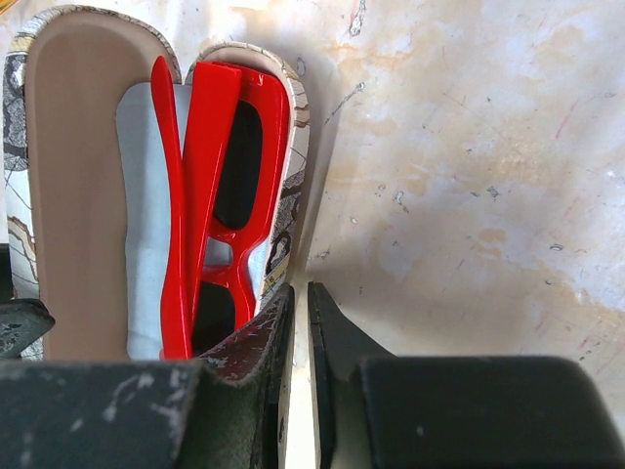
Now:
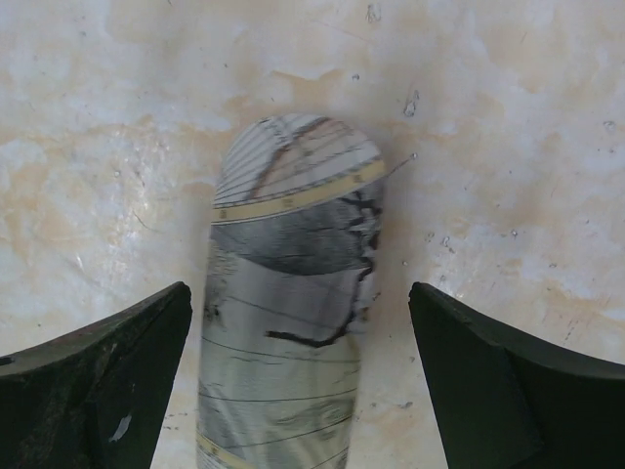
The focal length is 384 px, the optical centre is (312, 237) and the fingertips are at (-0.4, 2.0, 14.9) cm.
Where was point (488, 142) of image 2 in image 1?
[455, 56]
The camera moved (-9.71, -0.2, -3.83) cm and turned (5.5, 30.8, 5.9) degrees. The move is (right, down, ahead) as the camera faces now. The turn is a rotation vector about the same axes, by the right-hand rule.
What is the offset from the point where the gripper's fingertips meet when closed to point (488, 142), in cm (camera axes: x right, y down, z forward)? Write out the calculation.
In image 1: (455, 56)
Lens distortion: small
With the camera's turn undone = (455, 56) rotated by (-5.5, -30.8, -5.9) degrees = (224, 103)
Shift in x = 224 - 488 = -264 px
Pixels from centre = 224 - 312 = -88 px
Depth = (focal length * move right - pixels from centre * move ahead) / shift = (384 * (-9.71) - (-88) * (-3.83)) / (-264) = (-3728.64 - 337.04) / (-264) = -4065.68 / (-264) = 15.4 cm
Right of the camera = (x - centre x) * depth / focal length = (488 - 312) * 15.4 / 384 = 7.1 cm
Down from the camera = (y - centre y) * depth / focal length = (142 - 237) * 15.4 / 384 = -3.8 cm
From the fingertips = (right, down, depth) - fingertips = (7.1, -3.8, 15.4) - (-0.4, 2.0, 14.9) = (7.5, -5.8, 0.5) cm
Between the fingers? no
